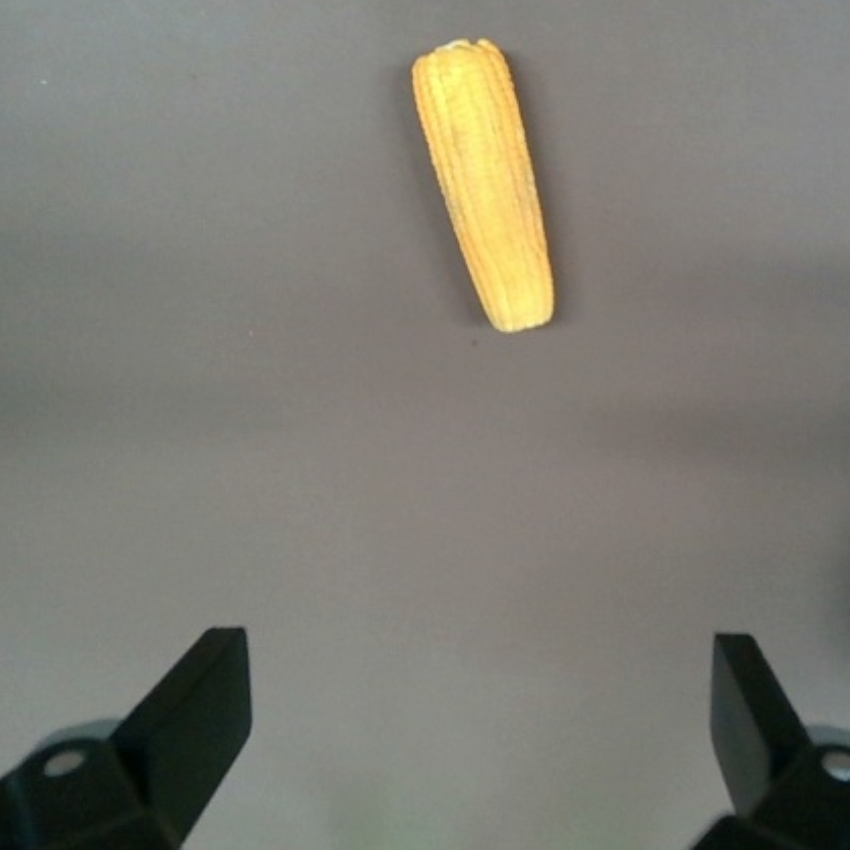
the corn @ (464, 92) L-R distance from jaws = 24 mm left
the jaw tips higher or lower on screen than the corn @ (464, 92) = lower
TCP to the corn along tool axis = 247 mm
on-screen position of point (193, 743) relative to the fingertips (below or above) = below
